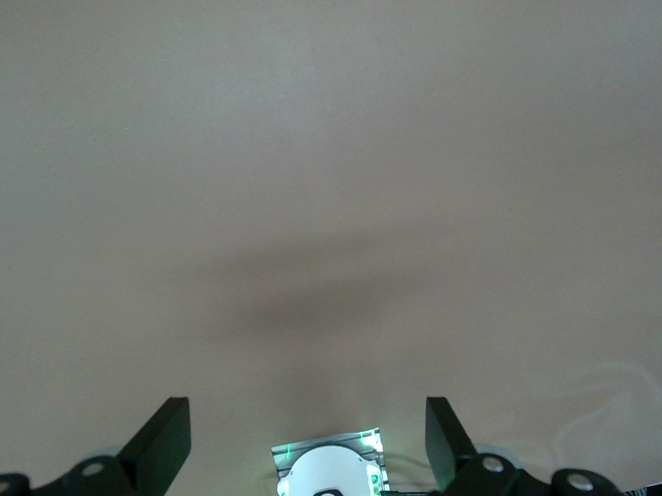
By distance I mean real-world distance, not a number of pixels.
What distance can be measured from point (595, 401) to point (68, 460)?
3.073 feet

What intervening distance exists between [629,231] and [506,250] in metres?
0.21

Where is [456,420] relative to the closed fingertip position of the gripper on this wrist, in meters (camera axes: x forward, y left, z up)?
(-0.034, -0.050, 0.008)

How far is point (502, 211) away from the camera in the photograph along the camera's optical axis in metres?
0.62

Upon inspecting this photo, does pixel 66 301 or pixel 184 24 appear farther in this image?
pixel 66 301

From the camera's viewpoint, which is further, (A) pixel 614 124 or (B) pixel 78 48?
(A) pixel 614 124

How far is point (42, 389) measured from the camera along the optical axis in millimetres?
635

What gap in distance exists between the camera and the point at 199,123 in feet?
1.81

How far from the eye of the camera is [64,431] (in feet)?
2.16

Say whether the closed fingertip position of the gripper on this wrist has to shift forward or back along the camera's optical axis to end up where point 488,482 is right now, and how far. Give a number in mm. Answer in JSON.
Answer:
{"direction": "back", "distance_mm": 67}

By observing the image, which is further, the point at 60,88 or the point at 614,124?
the point at 614,124

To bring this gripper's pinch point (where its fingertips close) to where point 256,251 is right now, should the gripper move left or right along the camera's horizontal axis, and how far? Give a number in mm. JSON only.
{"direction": "left", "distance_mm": 108}

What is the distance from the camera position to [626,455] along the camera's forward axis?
0.77 m

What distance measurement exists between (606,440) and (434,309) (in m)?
0.46

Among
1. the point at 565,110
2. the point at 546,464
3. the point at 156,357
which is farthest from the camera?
the point at 546,464

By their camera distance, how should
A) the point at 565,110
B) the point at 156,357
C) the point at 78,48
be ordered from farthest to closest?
the point at 156,357, the point at 565,110, the point at 78,48

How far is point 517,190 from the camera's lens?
2.018 feet

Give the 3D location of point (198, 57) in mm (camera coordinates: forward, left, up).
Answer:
(529, 181, 260)

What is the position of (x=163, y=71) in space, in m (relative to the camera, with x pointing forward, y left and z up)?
(0.530, 0.227, 0.241)

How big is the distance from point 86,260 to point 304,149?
1.185 feet

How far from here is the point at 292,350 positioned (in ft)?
2.15

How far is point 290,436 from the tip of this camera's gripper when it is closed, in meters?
0.60

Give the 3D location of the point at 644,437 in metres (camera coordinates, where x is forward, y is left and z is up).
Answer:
(0.766, -0.598, -0.356)

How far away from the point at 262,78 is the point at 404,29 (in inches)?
8.07

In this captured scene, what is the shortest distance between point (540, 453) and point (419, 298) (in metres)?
0.41

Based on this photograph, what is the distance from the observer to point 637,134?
1.993 feet

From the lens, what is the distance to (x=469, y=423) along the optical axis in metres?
0.72
